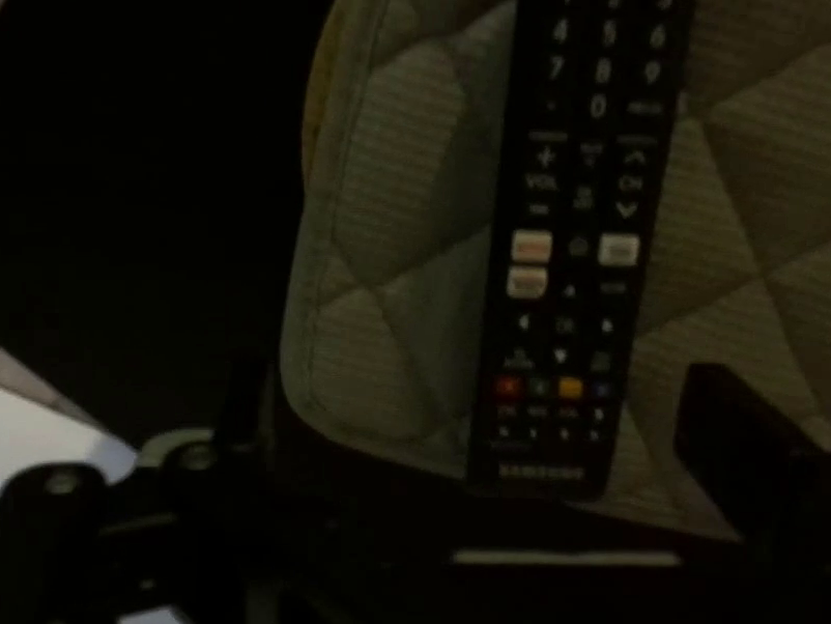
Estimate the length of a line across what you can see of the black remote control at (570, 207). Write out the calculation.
Actual size ≈ 4.2 cm
Opposite edges: (497, 196), (654, 220)
Size in pixels = sqrt((654 - 497)^2 + (220 - 196)^2) = 159 px
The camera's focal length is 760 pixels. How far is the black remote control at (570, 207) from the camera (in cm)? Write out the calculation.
Depth = focal length * actual size / size in pixels = 760 * 4.2 / 159 = 20.1 cm
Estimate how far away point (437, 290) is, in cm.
23.6
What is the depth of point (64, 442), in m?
1.083
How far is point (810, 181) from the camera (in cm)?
21.6
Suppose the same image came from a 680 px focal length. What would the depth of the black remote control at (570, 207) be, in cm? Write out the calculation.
Depth = focal length * actual size / size in pixels = 680 * 4.2 / 159 = 18.0 cm
